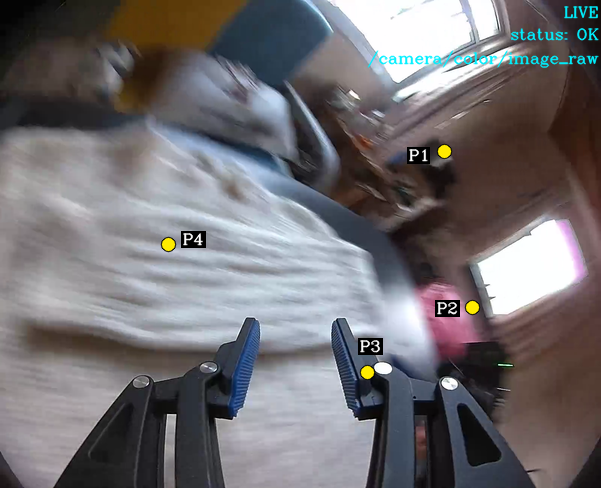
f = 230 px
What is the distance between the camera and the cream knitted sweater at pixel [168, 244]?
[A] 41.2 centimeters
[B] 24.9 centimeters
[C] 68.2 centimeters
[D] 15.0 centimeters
D

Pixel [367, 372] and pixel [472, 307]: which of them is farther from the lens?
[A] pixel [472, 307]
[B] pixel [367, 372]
A

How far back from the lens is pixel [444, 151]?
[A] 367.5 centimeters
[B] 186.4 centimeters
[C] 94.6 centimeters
B

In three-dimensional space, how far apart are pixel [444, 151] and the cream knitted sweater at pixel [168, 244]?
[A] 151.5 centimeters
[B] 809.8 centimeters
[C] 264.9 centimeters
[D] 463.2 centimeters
C

